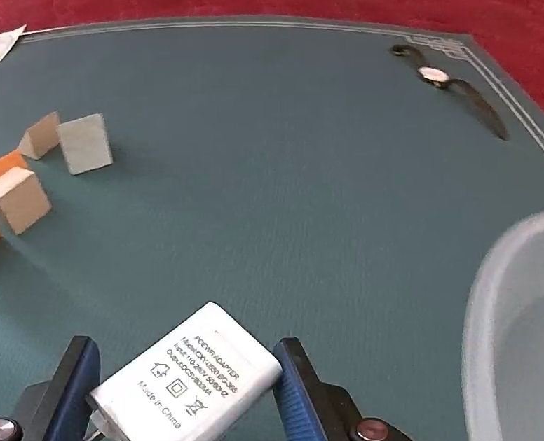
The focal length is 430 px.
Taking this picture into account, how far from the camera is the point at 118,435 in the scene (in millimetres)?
91

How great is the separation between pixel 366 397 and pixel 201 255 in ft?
0.361

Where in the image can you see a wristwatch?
(448, 85)

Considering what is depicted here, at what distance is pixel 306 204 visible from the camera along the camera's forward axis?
25.7 cm

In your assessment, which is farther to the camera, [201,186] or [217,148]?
[217,148]

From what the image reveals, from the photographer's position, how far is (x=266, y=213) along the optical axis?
24.9cm

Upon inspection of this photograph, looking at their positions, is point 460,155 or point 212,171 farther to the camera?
point 460,155

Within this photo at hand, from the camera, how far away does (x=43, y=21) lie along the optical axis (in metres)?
0.528

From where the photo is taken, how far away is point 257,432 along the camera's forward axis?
155mm

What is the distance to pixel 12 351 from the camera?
0.170 m

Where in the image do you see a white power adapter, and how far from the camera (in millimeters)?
(186, 400), 97 millimeters

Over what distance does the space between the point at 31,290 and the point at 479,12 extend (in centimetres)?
62.3

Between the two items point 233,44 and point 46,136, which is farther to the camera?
point 233,44

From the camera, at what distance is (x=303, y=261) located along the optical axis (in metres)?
0.223

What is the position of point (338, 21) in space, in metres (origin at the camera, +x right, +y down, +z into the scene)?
(0.098, -0.260, 0.528)

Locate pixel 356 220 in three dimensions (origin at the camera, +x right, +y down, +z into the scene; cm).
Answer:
(4.9, 0.0, 24.8)

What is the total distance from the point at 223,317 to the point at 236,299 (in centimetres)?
9.1

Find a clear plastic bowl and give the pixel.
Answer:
[532, 264]

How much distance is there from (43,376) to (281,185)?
17.5cm

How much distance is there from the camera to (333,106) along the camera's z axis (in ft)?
1.142
